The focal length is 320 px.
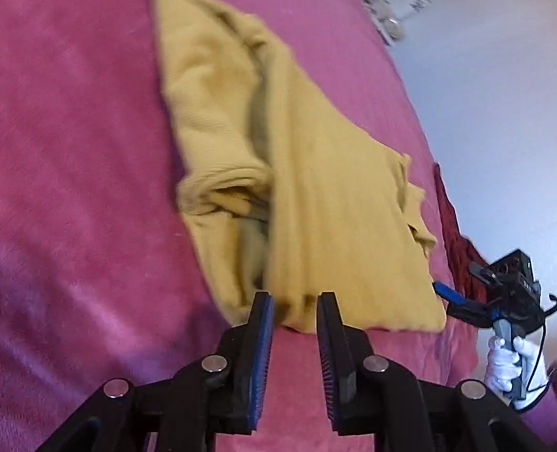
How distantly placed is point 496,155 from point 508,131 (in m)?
0.13

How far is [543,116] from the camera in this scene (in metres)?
1.02

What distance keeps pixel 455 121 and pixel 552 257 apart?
82.2cm

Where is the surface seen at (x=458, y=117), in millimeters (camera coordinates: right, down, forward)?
(885, -534, 1354)

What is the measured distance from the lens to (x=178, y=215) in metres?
0.16

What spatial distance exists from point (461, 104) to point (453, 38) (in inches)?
15.16

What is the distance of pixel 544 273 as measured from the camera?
1.10 metres

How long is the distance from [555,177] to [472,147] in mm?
440

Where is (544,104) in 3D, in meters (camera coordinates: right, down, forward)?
(1.178, -0.538, 1.003)

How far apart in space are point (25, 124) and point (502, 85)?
1681 mm

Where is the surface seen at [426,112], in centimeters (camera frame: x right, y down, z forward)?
(76.9, -59.2, 149.4)

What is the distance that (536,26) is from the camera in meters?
0.93

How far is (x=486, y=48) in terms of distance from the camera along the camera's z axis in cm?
117.6

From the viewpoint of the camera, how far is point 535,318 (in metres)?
0.32

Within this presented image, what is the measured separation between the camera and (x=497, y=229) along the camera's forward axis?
124.9 centimetres

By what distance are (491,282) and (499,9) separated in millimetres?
1573

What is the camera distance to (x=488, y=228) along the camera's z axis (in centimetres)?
128.0

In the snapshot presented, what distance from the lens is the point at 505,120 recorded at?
116.8 centimetres
